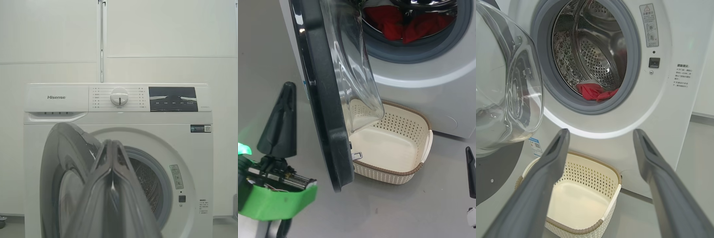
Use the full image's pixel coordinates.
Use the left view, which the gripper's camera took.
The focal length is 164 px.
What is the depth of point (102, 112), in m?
0.450
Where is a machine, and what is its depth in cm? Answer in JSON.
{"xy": [118, 105], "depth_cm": 45.5}
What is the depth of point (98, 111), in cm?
44.9
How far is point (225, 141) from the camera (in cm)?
100.6
